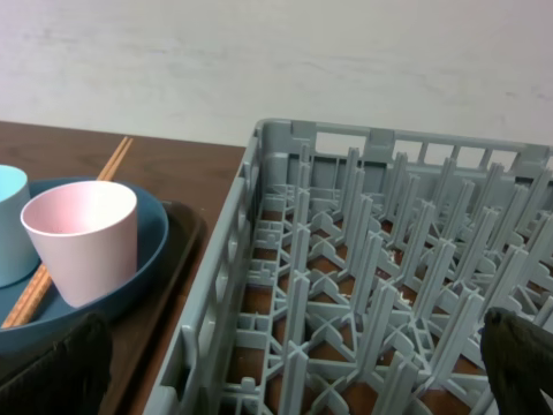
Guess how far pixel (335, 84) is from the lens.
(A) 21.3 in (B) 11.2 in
(A)
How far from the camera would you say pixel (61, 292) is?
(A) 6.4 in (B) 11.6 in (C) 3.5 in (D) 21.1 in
(B)
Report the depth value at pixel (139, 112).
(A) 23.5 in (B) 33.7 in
(A)
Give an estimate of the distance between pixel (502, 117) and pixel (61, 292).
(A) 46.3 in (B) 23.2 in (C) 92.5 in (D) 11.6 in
(B)
